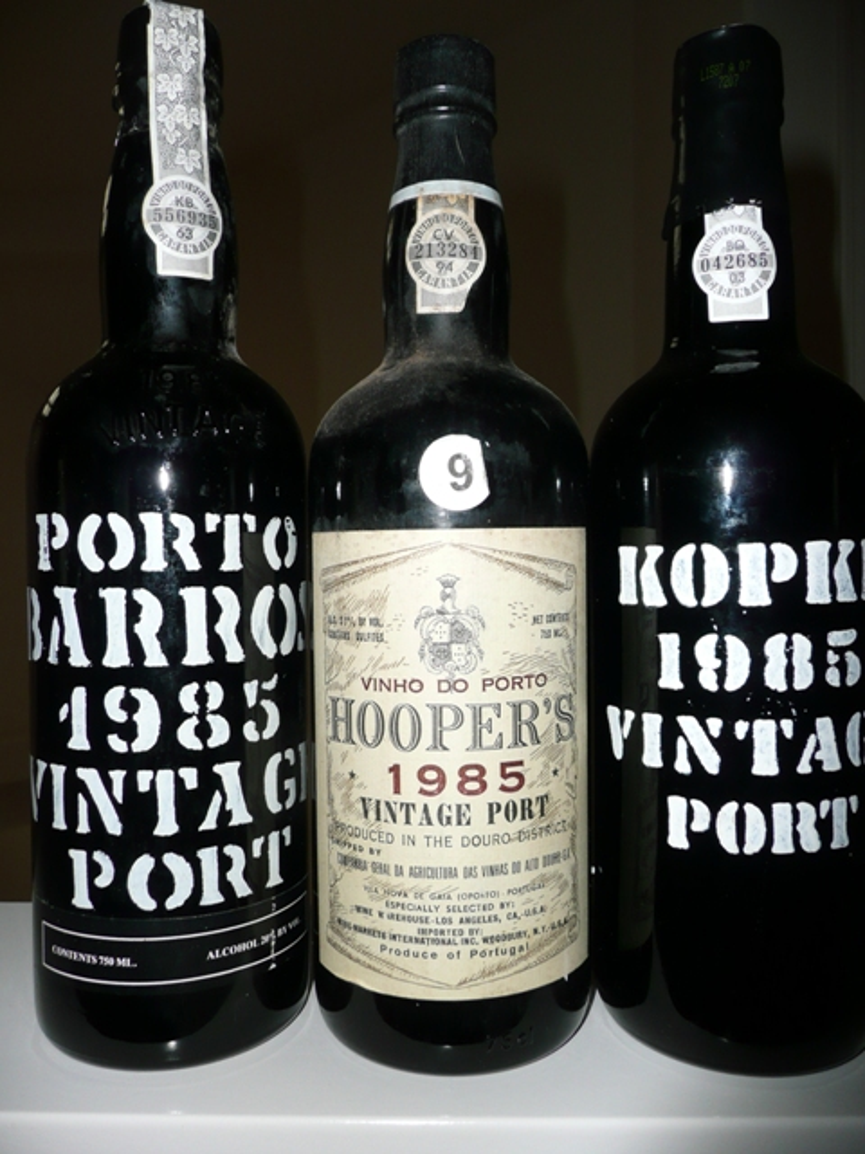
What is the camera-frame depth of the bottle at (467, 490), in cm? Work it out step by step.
Edge pixels: (441, 38), (454, 1072)
Physical span parallel to the image plane: about 29.9 cm
Apparent span = sqrt((454 - 441)^2 + (1072 - 38)^2) = 1034 px
Focal length: about 930 px
Depth = focal length * physical span / apparent span = 930 * 29.9 / 1034 = 26.9 cm
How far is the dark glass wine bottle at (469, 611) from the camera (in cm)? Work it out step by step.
Edge pixels: (442, 32), (456, 1071)
Physical span parallel to the image plane: about 30.0 cm
Apparent span = sqrt((456 - 442)^2 + (1071 - 32)^2) = 1039 px
Depth = focal length * physical span / apparent span = 930 * 30.0 / 1039 = 26.9 cm
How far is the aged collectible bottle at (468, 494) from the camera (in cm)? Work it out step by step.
Edge pixels: (442, 38), (455, 1073)
Physical span parallel to the image plane: about 29.9 cm
Apparent span = sqrt((455 - 442)^2 + (1073 - 38)^2) = 1035 px
Depth = focal length * physical span / apparent span = 930 * 29.9 / 1035 = 26.9 cm
